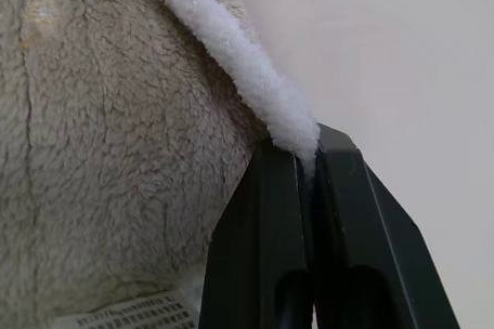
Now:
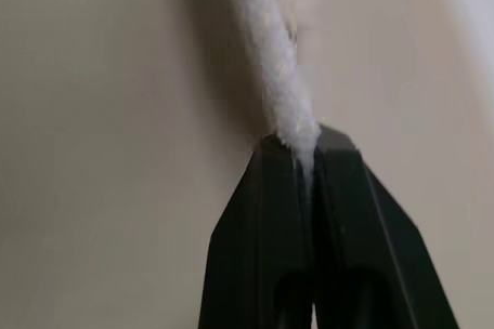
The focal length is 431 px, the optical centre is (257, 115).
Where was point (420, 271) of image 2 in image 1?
on the gripper
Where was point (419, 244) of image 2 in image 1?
on the gripper
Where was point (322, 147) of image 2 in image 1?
on the gripper
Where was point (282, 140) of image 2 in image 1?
on the gripper
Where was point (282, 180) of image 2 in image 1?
on the gripper
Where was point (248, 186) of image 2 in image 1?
on the gripper
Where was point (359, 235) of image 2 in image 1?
on the gripper
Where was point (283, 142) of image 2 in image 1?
on the gripper
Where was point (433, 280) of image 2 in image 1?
on the gripper
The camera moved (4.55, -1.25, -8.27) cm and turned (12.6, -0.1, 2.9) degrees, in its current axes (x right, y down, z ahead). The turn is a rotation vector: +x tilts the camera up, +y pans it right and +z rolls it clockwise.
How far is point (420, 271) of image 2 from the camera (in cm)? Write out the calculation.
Same point in image 1: it moves with the camera, so can't triangulate
Depth by eye ≈ 6.1 cm
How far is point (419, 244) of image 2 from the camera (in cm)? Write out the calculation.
Same point in image 1: it moves with the camera, so can't triangulate
Depth by eye ≈ 6.4 cm
